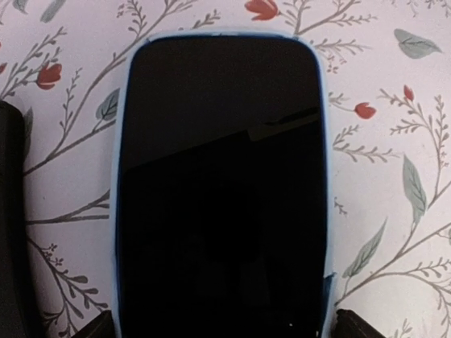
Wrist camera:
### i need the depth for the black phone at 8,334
8.4cm.

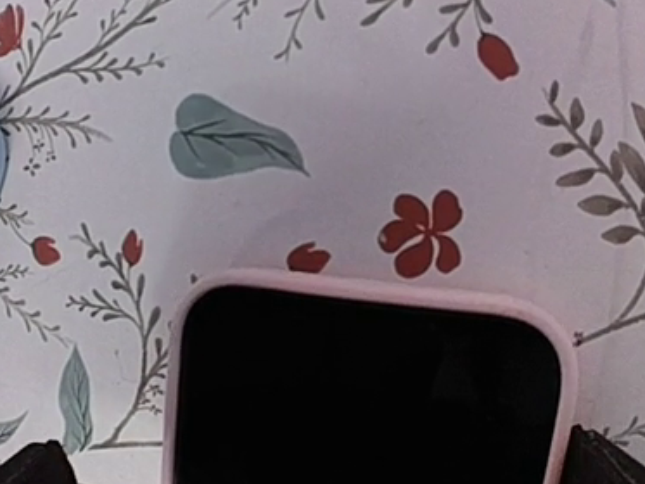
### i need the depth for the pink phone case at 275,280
11.5cm.

